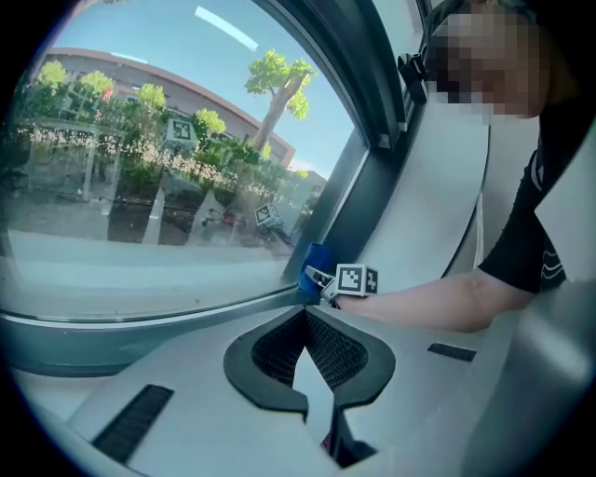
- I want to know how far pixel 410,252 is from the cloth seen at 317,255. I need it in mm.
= 281
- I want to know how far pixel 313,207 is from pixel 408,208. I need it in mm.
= 294
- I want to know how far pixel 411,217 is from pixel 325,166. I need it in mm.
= 297
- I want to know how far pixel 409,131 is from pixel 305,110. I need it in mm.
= 372
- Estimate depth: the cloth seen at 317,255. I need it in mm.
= 404
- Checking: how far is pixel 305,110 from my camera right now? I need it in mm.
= 222
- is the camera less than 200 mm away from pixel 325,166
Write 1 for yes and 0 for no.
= 0
